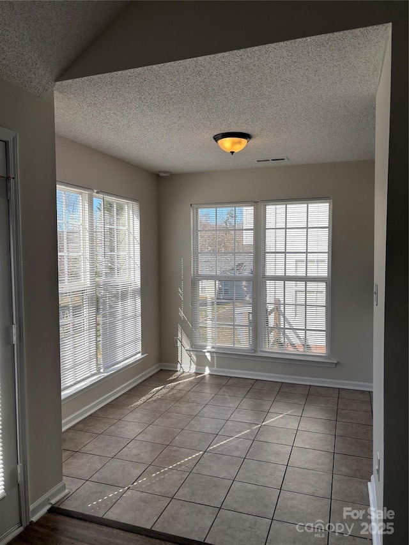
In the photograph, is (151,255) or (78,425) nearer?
(78,425)

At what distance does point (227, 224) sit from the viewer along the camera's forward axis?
16.7 feet

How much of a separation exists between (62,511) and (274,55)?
2.90m

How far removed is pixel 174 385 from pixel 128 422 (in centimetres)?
105

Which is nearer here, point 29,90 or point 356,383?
point 29,90

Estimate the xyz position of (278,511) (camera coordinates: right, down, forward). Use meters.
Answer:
(0.46, 1.47, 2.51)

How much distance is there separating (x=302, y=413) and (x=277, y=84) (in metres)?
2.99

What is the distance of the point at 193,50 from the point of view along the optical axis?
2.11m

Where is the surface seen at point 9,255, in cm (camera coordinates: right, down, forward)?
(-110, -9, 230)

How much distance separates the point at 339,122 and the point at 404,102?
1451 mm

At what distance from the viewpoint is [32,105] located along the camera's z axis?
2.44 meters

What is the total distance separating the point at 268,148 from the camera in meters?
3.99

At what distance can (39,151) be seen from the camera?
8.20 ft

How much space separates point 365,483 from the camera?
2797 millimetres

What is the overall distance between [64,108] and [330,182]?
9.85 feet

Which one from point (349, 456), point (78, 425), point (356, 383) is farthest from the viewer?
point (356, 383)

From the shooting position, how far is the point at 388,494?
191 centimetres

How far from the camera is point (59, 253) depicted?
353cm

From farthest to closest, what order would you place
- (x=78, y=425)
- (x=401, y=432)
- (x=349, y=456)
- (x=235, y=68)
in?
(x=78, y=425) → (x=349, y=456) → (x=235, y=68) → (x=401, y=432)

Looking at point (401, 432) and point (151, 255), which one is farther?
point (151, 255)

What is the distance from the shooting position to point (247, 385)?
4.81 meters

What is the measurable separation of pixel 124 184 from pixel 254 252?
1735mm

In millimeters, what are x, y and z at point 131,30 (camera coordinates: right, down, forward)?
(-403, -1332, 2254)
